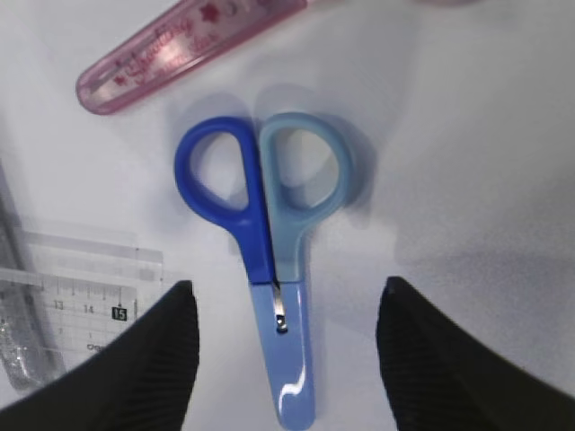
The vector from the blue scissors at <270, 270> to pixel <400, 356> has a length of 0.05 metres.
The camera is separated from pixel <400, 356> by 0.10 metres.
Between pixel <482, 179> and pixel <509, 364>, the more distant from the lens is pixel <482, 179>.
Seen from the camera, the blue scissors at <270, 270> lies at a depth of 0.14 metres.
Comparing how far pixel <1, 102> and pixel <358, 361> are from the camera, the nearer is pixel <1, 102>.
Pixel <410, 377> has a depth from the camera of 0.09 metres.
The segment joining pixel <199, 252> and pixel <410, 377> has a length of 0.08 metres.
